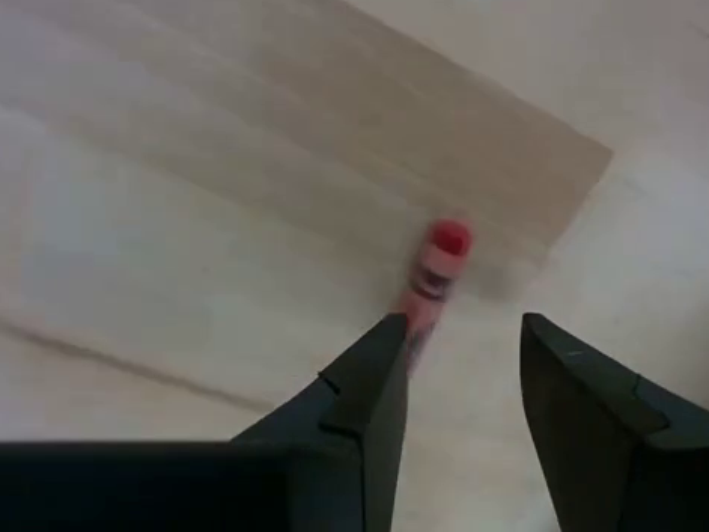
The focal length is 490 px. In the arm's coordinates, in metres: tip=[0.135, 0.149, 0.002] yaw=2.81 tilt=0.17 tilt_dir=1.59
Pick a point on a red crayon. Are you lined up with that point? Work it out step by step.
Red crayon: pixel (446, 250)
Spot straight below the gripper: (469, 315)
Error right in the picture ≈ -0.007 m
Error up in the picture ≈ 0.019 m
Picture right, in the arm's axes = (cos(yaw), sin(yaw)) = (cos(2.81), sin(2.81)) = (-0.946, 0.326)
Picture up, in the arm's axes = (-sin(yaw), cos(yaw)) = (-0.326, -0.946)
Move = error right × picture right + error up × picture up = -0.007 × (-0.946, 0.326) + 0.019 × (-0.326, -0.946) = (0.000, -0.020) m
New position = tip + move = (0.135, 0.149) + (0.000, -0.020) = (0.135, 0.129) m
Length of the move = √(0.000² + (-0.020)²) = 0.02000 m
Lined up (within 0.02 m)? 0.02000 ≥ 0.02, so no
